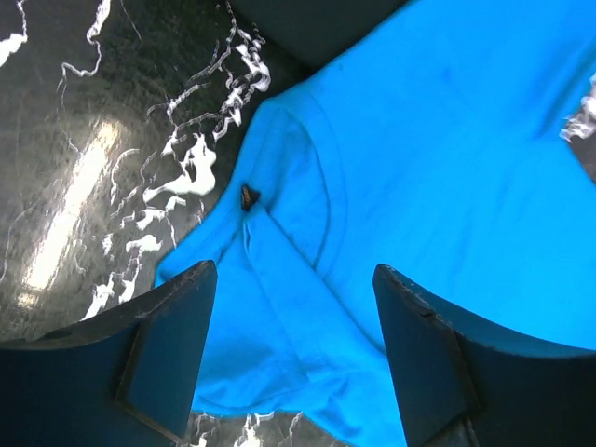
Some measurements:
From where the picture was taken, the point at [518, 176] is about 13 inches away.
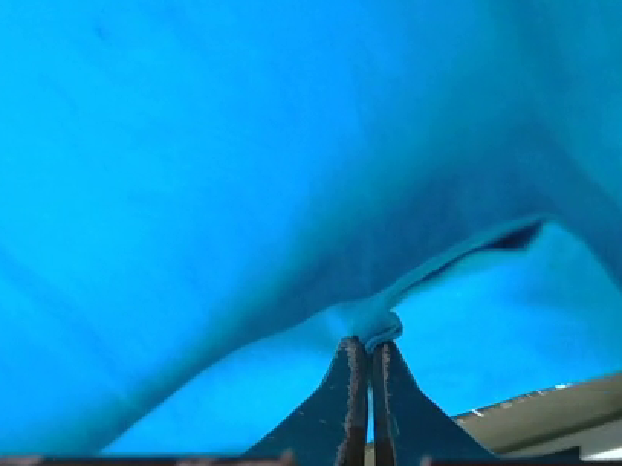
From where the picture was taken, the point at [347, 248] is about 11 inches away.
